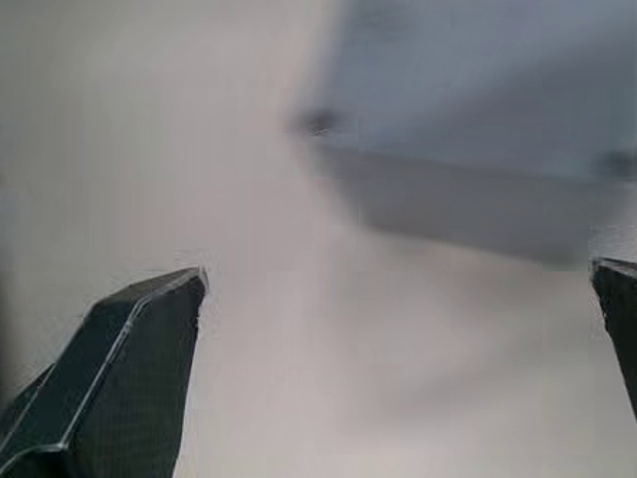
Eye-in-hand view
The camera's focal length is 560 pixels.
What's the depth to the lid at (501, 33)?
0.126 meters

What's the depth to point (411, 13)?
0.134 meters

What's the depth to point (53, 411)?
0.062 meters

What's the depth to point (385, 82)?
0.130 meters

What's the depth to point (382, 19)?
0.136 meters

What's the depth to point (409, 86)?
0.128 meters

